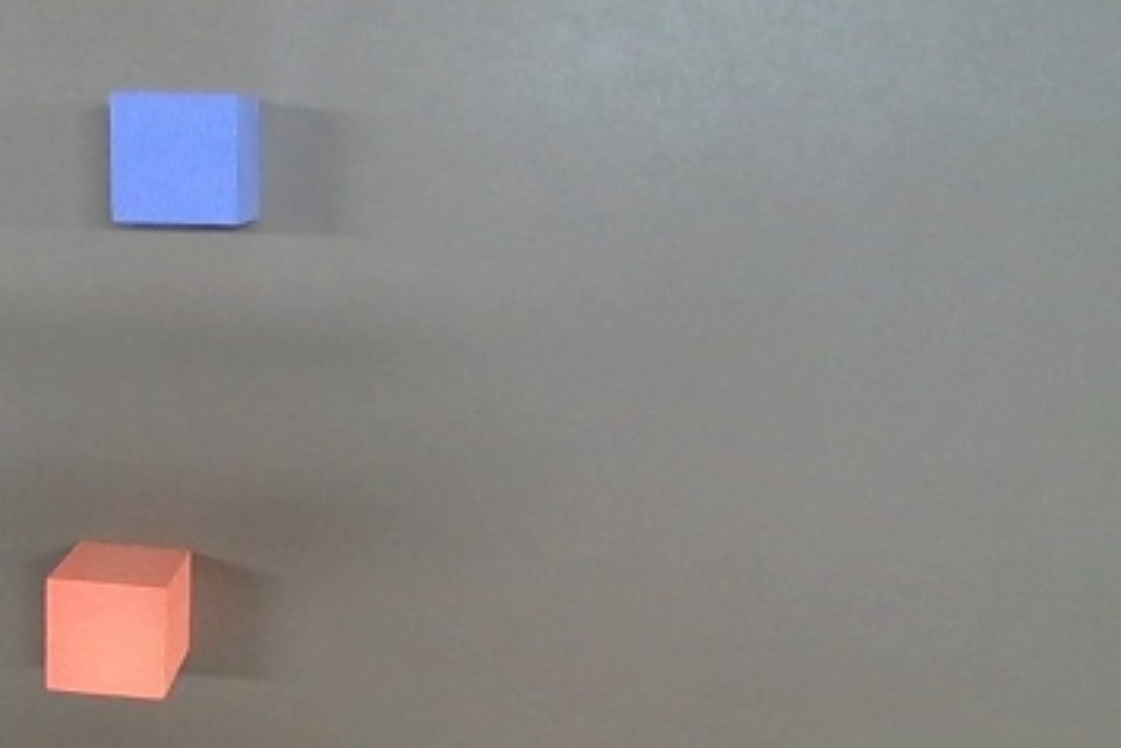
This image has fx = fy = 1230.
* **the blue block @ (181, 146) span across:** 0.07 meters
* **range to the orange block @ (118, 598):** 0.61 meters
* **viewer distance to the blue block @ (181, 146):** 0.56 meters
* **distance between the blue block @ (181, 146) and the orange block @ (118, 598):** 0.23 meters
